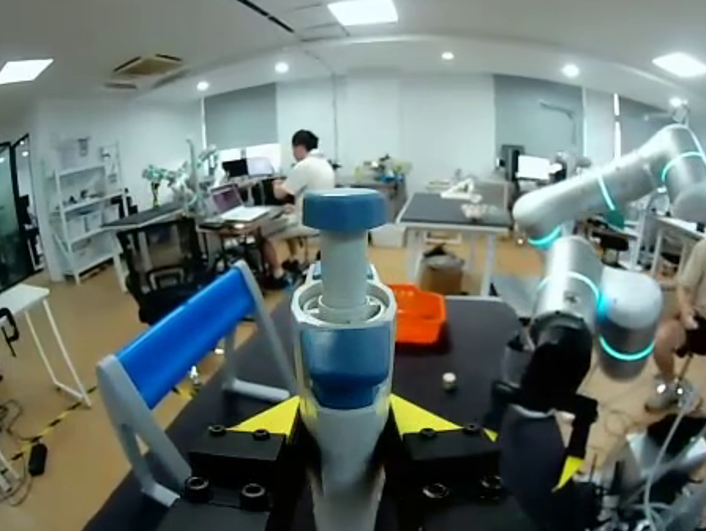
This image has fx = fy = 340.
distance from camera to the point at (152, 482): 34.8 cm
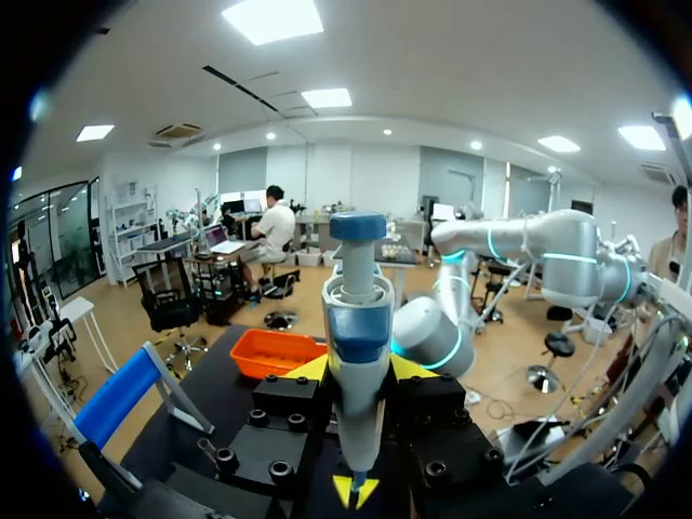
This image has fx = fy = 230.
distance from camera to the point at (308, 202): 512.0 cm
